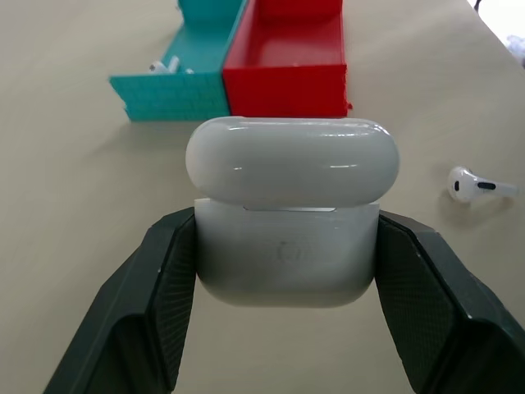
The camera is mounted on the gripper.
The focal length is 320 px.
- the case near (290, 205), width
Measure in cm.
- 5.0cm
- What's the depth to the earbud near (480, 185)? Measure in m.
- 0.208m
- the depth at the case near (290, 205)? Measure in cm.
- 8.1cm
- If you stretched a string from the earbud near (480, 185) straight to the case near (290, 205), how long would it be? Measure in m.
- 0.187m
